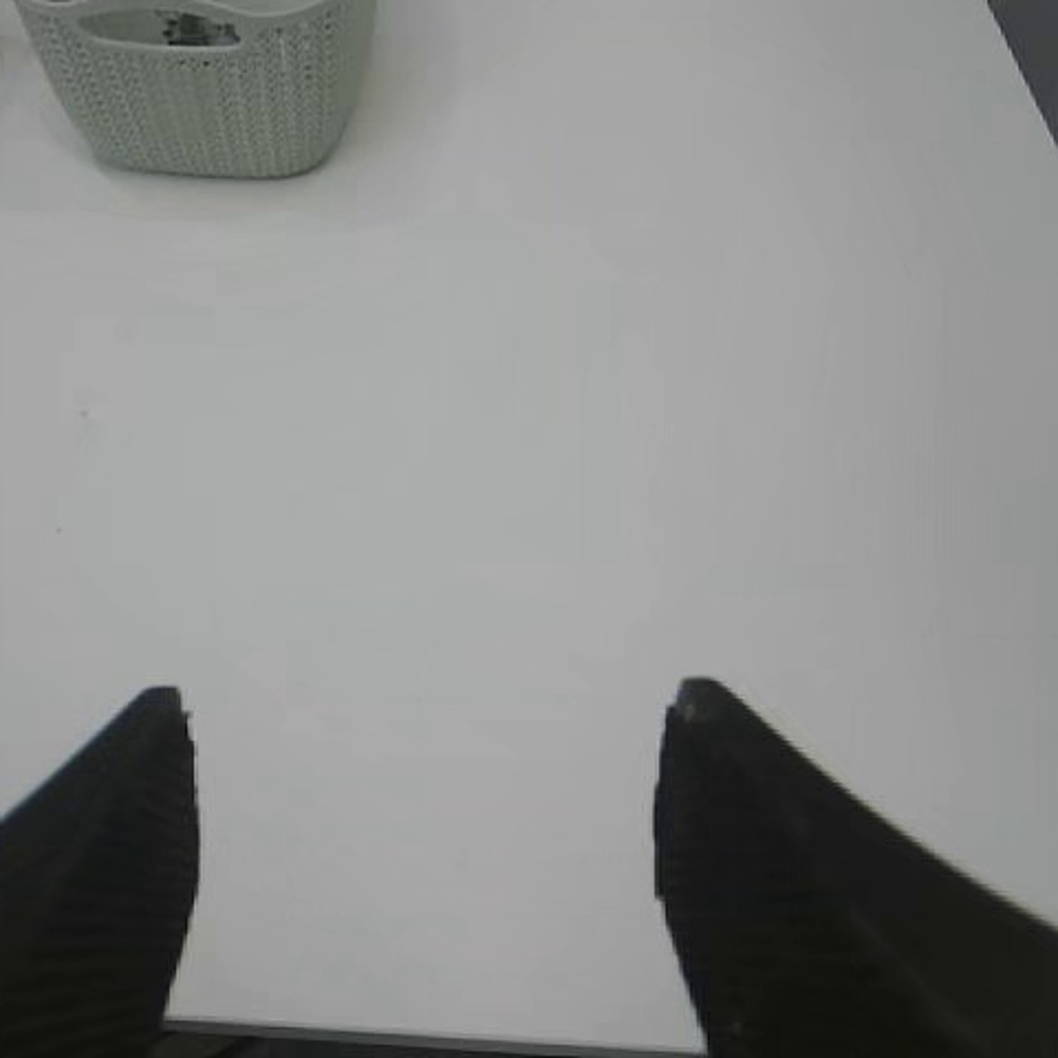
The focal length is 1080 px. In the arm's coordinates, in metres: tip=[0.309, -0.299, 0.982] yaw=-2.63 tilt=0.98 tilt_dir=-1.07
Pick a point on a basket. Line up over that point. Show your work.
Basket: at (175, 87)
Going straight down, the gripper lands at: (399, 988)
Offset right in the picture ≈ -0.096 m
Offset up in the picture ≈ 0.358 m
Picture right, in the arm's axes = (cos(yaw), sin(yaw)) = (cos(-2.63), sin(-2.63)) = (-0.872, -0.490)
Picture up, in the arm's axes = (-sin(yaw), cos(yaw)) = (0.490, -0.872)
Move = offset right × picture right + offset up × picture up = -0.096 × (-0.872, -0.490) + 0.358 × (0.490, -0.872) = (0.259, -0.265) m
Target = tip + move = (0.309, -0.299) + (0.259, -0.265) = (0.568, -0.564) m
Distance to move = √(0.259² + (-0.265)²) = 0.371 m
Already lined up (within 0.02 m)? 0.371 ≥ 0.02, so no
